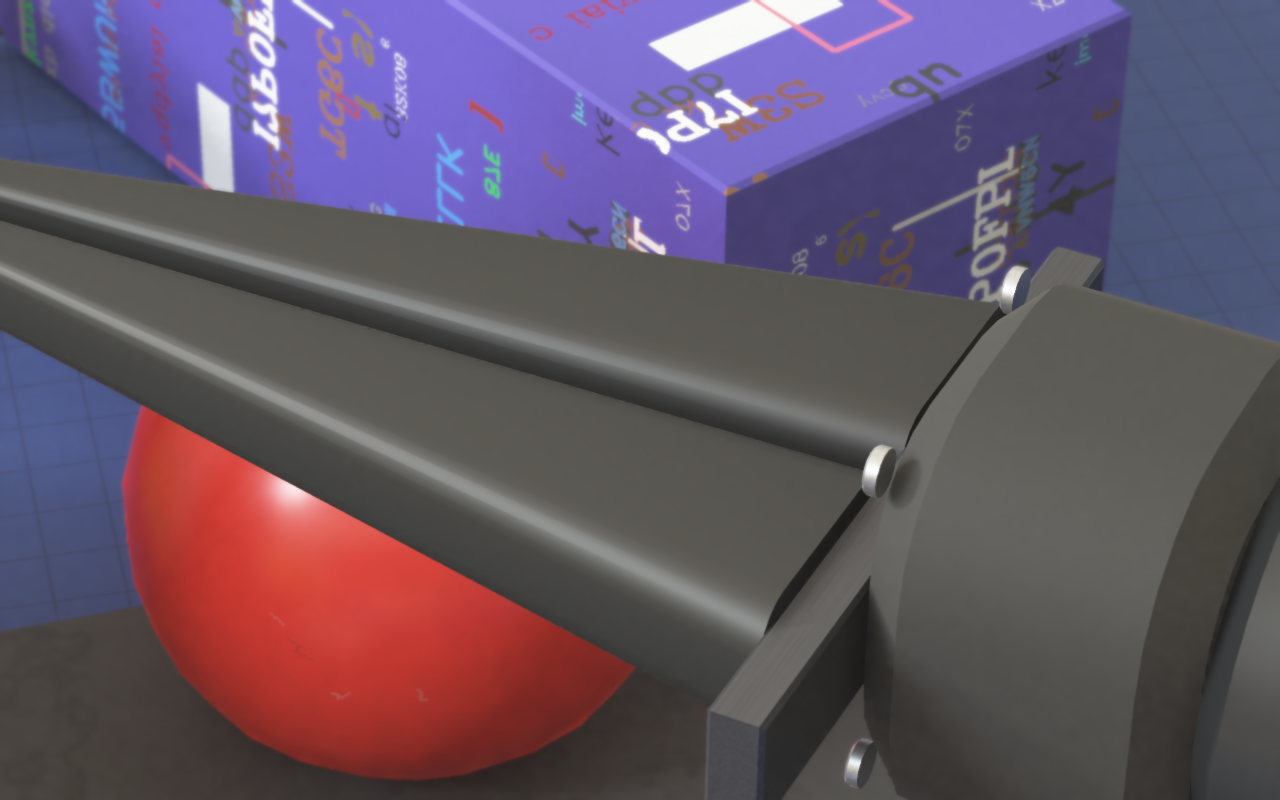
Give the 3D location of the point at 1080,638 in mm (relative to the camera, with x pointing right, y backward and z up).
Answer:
(41, -378, -22)

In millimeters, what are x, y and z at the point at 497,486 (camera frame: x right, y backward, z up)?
(-14, -404, -9)

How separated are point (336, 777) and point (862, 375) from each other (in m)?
0.177

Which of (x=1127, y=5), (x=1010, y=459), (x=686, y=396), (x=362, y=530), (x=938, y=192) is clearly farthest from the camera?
(x=1127, y=5)

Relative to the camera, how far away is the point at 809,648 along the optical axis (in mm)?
385

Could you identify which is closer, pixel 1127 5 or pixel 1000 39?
pixel 1000 39

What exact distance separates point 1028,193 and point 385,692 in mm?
134

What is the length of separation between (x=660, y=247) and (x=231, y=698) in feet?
0.295

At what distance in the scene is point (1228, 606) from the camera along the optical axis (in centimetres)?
38.0

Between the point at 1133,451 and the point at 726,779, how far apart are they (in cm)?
4.9

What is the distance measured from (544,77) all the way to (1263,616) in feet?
0.761

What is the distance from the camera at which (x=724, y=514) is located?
399 mm

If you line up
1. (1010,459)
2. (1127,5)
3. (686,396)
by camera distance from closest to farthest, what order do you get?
1. (1010,459)
2. (686,396)
3. (1127,5)

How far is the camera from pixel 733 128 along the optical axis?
22.54 inches

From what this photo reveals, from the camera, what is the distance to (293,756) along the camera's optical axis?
55.5 cm

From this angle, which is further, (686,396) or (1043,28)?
(1043,28)

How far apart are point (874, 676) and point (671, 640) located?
20mm

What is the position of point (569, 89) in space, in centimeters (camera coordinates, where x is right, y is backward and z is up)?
(-1.0, -58.2, 4.4)

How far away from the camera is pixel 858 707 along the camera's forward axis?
1.923 ft

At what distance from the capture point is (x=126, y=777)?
57.2 cm

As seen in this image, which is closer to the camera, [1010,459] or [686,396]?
[1010,459]

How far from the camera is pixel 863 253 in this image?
23.09 inches

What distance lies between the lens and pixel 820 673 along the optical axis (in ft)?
1.267
